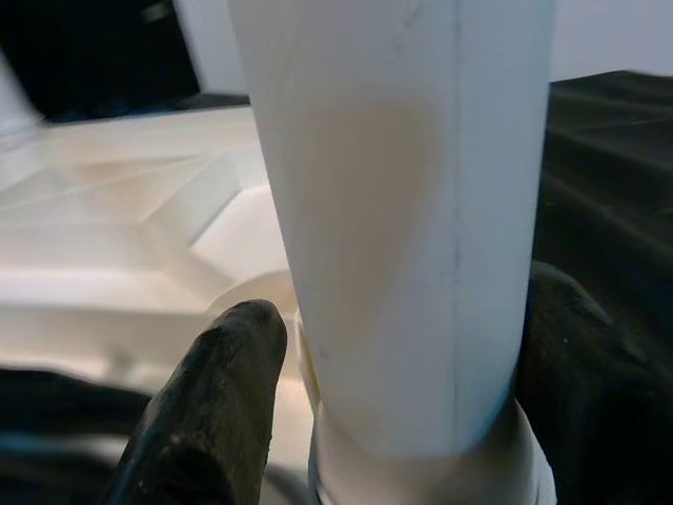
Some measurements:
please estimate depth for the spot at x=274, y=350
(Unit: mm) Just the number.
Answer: 78
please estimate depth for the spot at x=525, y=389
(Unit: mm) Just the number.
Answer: 68
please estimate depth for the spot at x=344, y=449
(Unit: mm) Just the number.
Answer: 79
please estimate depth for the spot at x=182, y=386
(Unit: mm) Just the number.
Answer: 63
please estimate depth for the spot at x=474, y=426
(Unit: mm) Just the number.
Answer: 73
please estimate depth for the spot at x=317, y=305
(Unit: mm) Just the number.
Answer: 67
